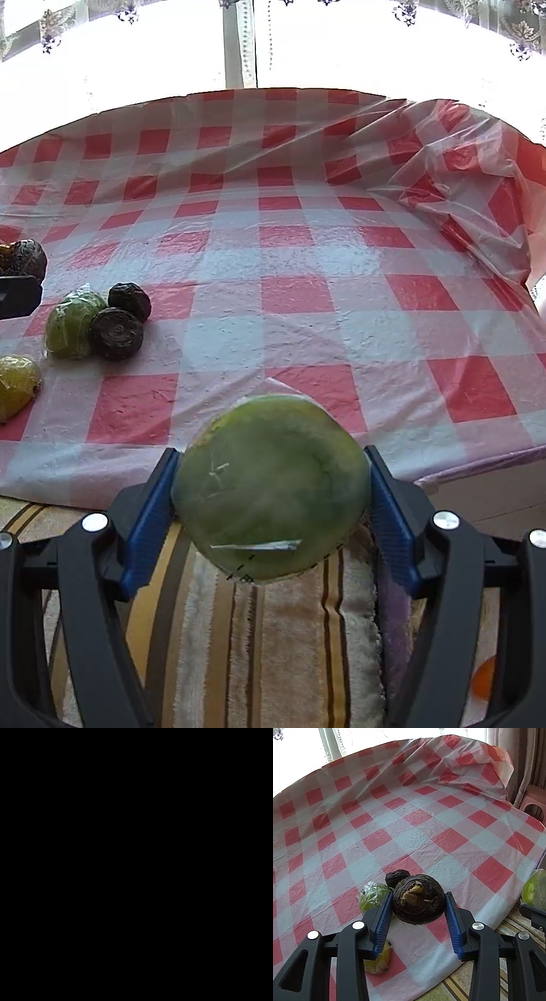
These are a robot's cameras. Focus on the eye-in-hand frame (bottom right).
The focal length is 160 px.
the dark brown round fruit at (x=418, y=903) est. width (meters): 0.039
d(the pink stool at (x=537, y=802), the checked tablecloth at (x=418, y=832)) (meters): 1.122
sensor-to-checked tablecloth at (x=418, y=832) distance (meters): 0.335
